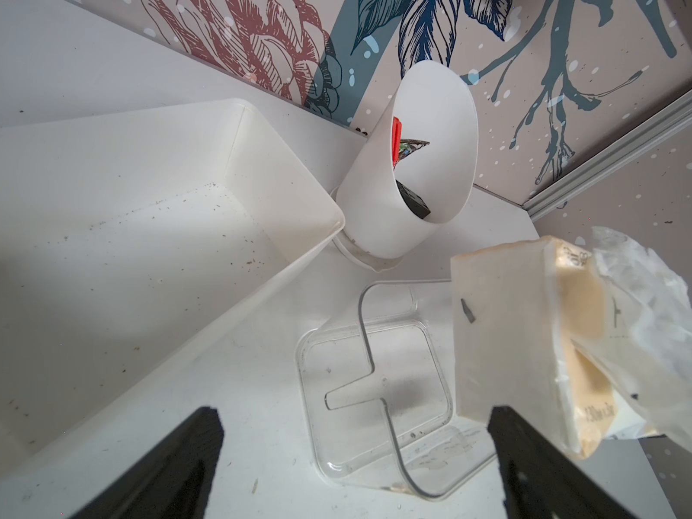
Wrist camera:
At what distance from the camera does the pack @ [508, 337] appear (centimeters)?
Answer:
roughly 13.7 centimeters
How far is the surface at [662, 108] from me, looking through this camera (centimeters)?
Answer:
roughly 58.8 centimeters
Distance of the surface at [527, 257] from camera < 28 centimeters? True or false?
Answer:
true
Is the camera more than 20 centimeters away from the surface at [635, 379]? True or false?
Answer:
false
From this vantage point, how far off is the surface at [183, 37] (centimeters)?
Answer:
roughly 38.0 centimeters
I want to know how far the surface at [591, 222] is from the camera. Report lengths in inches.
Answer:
roughly 26.3 inches
